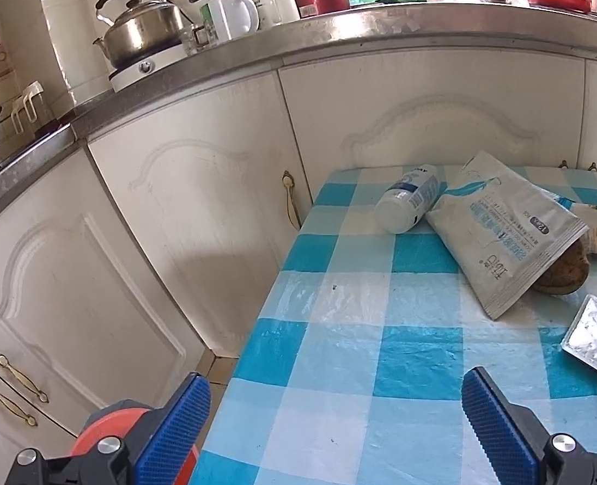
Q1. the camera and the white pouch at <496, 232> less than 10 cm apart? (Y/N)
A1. N.

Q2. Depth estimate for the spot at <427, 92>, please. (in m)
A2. 0.363 m.

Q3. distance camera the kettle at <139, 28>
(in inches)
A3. 23.5 in.

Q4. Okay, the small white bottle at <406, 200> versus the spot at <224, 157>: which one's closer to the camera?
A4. The small white bottle at <406, 200>.

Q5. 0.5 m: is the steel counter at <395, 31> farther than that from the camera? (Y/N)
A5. N.

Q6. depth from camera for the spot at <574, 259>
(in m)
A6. 0.178 m.

